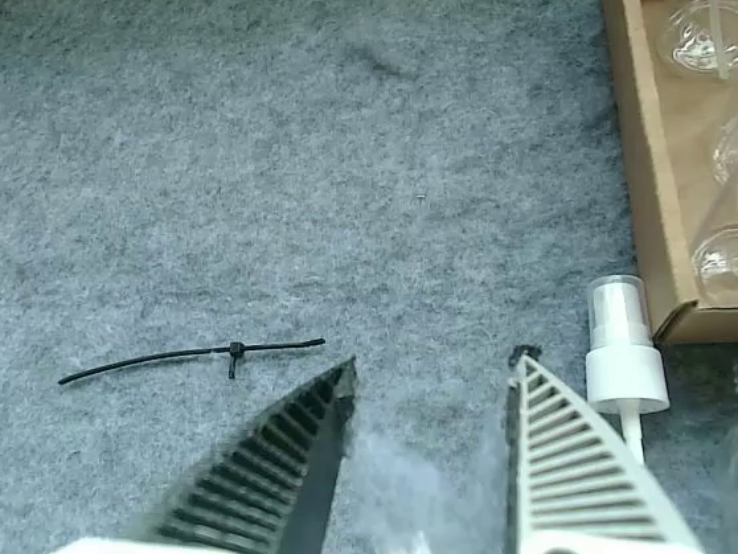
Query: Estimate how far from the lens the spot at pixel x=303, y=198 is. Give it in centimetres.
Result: Approx. 24.9 cm
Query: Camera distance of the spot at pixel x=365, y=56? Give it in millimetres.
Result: Approx. 268 mm
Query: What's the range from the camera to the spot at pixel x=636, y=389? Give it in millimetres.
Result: Approx. 175 mm
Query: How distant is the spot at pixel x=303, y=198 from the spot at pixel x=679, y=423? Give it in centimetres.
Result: Approx. 16.0 cm
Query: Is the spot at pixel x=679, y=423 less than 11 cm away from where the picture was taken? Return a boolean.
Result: False
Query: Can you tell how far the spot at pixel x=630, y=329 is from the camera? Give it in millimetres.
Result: Approx. 185 mm
